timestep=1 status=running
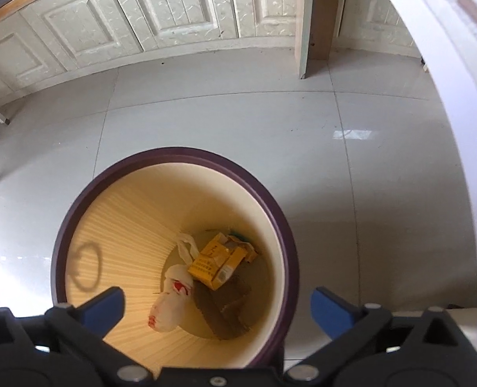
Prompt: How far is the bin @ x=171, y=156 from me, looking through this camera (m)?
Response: 0.279

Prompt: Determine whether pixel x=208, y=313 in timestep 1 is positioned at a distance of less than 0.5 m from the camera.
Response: yes

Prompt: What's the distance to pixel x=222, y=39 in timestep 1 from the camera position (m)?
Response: 0.910

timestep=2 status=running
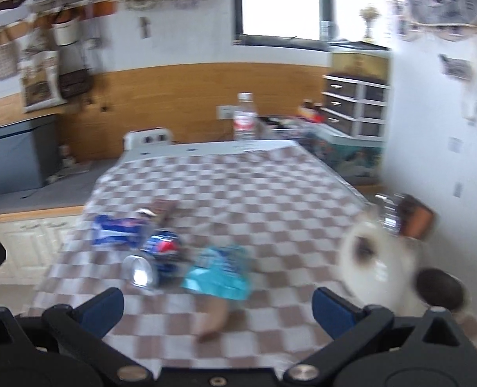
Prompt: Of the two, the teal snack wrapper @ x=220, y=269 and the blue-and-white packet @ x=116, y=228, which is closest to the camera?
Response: teal snack wrapper

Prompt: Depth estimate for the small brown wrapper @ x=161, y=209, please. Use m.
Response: 0.594

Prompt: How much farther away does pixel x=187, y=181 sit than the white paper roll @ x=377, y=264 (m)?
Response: 0.434

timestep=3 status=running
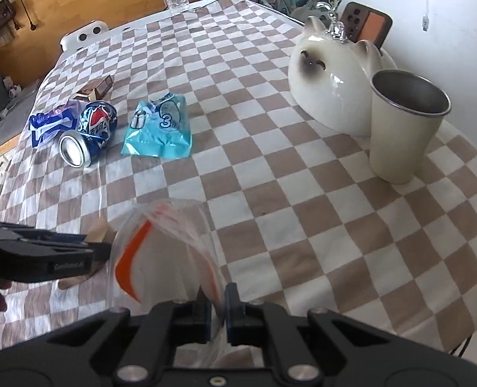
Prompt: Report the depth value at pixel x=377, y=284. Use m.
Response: 0.217

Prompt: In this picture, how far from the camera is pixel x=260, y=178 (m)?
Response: 0.311

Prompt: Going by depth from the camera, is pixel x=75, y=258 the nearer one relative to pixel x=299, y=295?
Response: yes

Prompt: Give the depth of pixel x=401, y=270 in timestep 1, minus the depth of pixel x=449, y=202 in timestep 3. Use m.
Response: 0.427

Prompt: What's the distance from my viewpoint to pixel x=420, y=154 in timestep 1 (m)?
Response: 0.777

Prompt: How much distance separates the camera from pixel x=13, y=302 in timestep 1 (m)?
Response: 0.745

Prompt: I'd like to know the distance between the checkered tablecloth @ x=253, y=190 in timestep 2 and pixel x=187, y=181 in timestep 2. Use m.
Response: 0.186

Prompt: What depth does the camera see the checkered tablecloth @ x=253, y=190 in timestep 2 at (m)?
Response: 0.747

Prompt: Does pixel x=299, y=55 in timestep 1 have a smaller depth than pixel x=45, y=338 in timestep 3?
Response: no

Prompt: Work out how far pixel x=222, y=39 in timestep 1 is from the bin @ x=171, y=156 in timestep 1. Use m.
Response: 0.806

